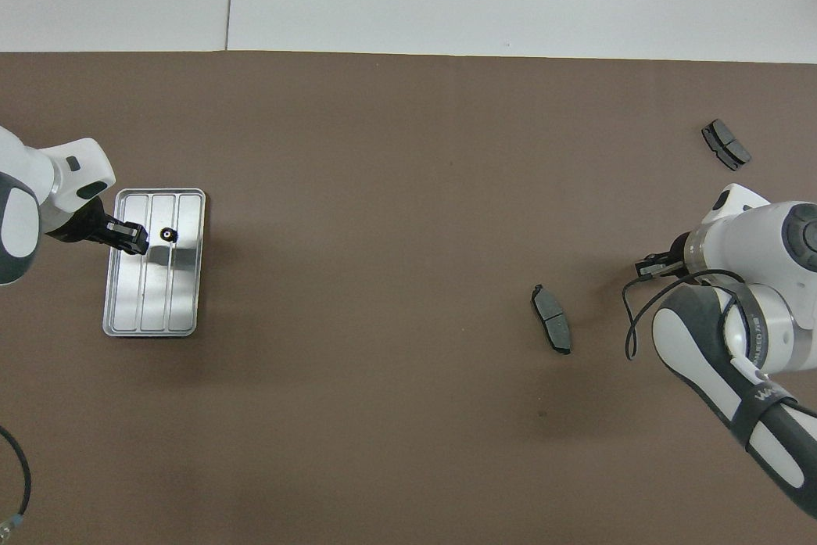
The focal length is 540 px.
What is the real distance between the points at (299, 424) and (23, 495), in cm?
42.6
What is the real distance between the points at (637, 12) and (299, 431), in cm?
91.4
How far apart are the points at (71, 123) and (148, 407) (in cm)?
50.5
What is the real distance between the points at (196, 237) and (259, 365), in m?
0.232
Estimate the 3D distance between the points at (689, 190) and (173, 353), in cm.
88.2
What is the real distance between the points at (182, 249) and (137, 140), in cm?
20.9
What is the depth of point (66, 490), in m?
0.817
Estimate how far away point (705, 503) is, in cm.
83.0
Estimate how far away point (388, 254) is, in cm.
88.5
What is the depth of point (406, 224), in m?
0.888
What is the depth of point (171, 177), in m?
0.892
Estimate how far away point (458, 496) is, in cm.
82.6
